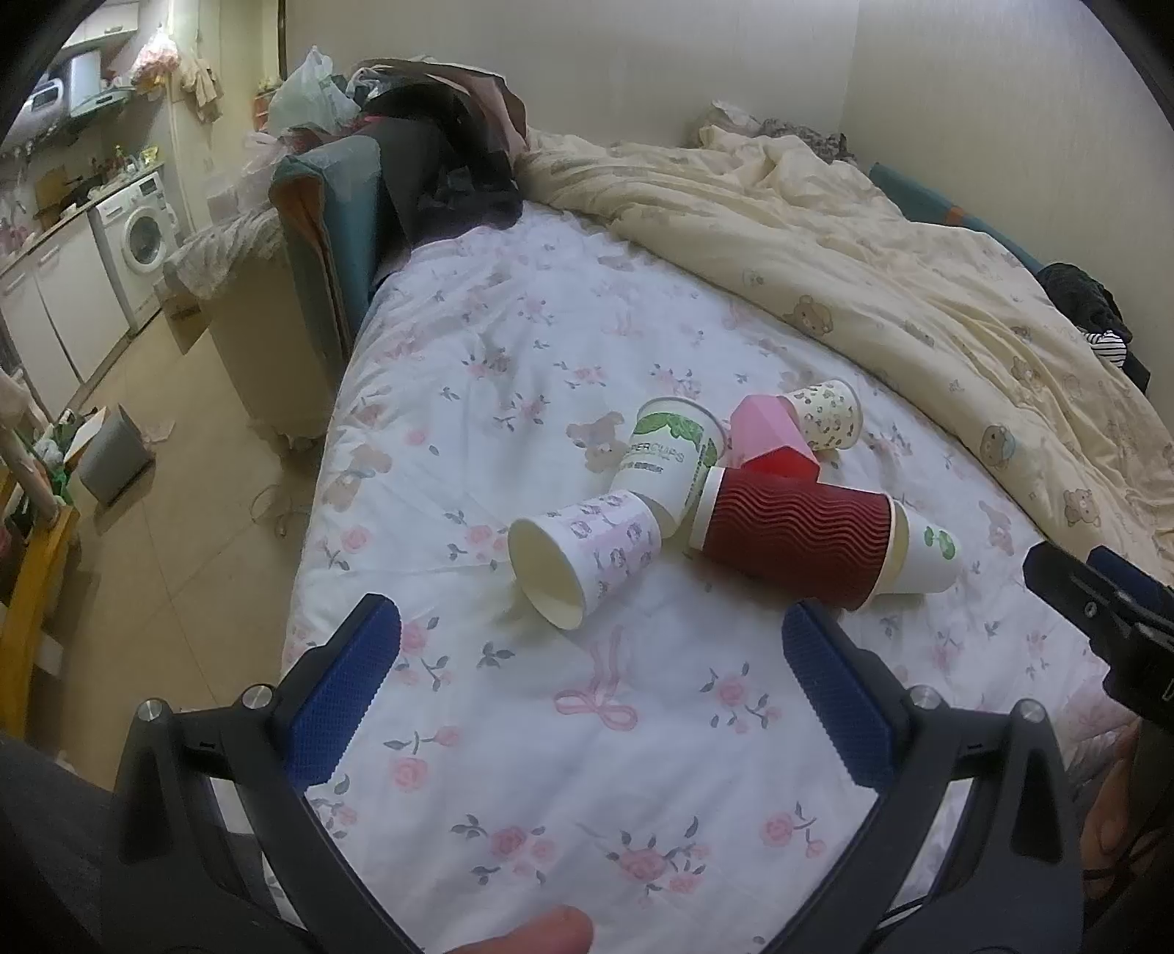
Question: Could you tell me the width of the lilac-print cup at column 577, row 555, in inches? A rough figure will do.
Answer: Looks like 2 in.

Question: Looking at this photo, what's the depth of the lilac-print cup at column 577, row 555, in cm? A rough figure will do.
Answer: It's roughly 23 cm from the lens.

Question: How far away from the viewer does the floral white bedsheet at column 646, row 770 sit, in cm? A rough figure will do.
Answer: 20 cm from the camera.

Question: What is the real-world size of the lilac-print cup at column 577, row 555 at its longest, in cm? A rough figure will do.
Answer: I'd put the lilac-print cup at column 577, row 555 at 9 cm.

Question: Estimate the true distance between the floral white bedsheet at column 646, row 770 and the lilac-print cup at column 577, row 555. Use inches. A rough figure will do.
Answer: About 5 in, straight-line.

